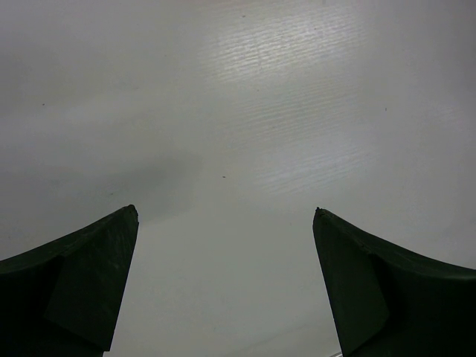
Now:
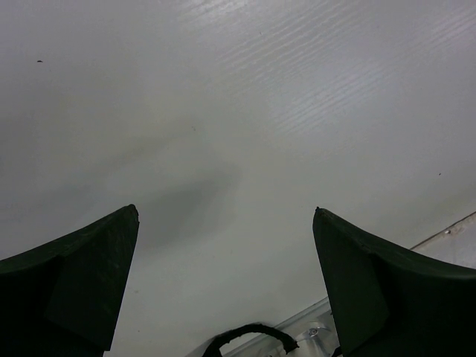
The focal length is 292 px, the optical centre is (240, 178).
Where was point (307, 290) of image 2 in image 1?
[325, 344]
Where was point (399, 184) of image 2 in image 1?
hidden
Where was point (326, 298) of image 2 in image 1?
[335, 353]
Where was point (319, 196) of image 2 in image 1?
hidden
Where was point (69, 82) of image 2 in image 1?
[235, 189]
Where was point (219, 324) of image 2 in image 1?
out of view
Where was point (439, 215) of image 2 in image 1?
hidden
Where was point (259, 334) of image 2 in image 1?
out of view
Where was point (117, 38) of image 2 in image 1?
[269, 170]
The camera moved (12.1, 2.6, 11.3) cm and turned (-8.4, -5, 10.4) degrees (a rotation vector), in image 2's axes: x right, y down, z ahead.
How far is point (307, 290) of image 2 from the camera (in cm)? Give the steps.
In image 1: (325, 344)
Lens distortion: small
Corrected for the turn = (325, 344) rotated by (8.4, 5, -10.4) degrees = (371, 277)
Disparity in x = 371 - 307 = 64 px
Pixels from centre = 371 - 240 = 131 px
Depth = (focal length × move right - pixels from centre × move ahead) / disparity = (292 × 12.1 - 131 × 11.3) / 64 = (3533.2 - 1480.3) / 64 = 2052.9 / 64 = 32.1 cm
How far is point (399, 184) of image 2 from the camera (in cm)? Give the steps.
In image 1: hidden, so can't triangulate
Depth ≈ 28.3 cm
